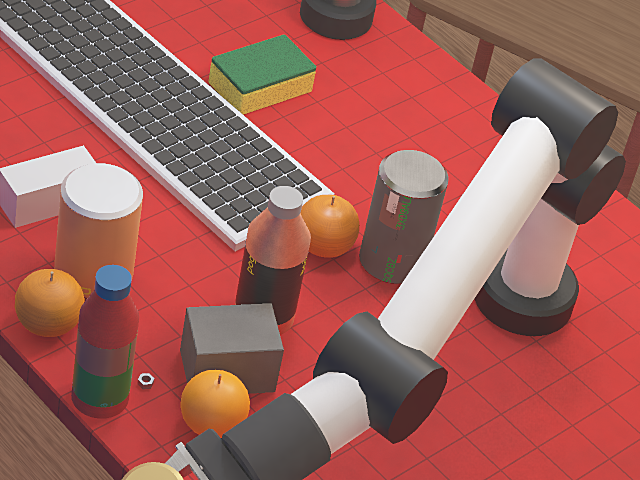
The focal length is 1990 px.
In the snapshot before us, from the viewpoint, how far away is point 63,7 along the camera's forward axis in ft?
6.956

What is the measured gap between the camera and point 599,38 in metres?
2.933

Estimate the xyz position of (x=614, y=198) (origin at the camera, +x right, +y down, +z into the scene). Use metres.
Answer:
(0.305, -0.043, 2.059)

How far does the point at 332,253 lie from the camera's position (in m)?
1.905

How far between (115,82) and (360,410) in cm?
61.3

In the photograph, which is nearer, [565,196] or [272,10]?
[565,196]

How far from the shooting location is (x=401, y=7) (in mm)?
3688

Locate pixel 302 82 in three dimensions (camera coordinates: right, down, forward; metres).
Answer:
(-0.018, -0.165, 2.086)

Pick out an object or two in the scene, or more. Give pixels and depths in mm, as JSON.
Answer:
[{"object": "block", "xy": [38, 185], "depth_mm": 1880}, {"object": "sponge", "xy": [262, 74], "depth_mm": 2061}]

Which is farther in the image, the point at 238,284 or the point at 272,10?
the point at 272,10

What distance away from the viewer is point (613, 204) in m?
2.051

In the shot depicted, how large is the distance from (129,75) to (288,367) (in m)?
0.411

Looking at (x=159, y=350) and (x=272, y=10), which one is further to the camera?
(x=272, y=10)

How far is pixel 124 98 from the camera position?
202.8cm

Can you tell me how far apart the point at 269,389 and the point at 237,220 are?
20.7 cm

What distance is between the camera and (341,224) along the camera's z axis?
189.3 centimetres

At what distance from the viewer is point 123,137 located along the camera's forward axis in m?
1.990

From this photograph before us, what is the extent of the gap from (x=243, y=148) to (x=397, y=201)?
22.5cm
